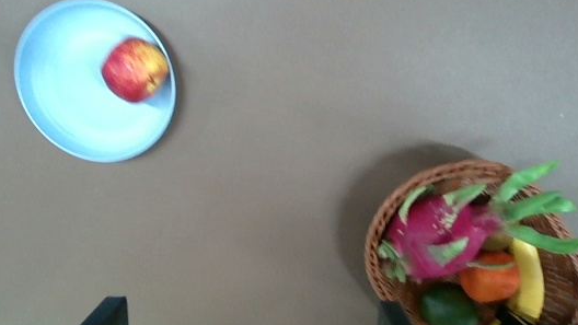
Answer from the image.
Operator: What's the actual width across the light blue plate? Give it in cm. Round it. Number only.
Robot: 20
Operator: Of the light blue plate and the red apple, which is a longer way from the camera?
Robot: light blue plate
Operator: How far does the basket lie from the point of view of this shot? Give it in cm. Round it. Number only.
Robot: 52
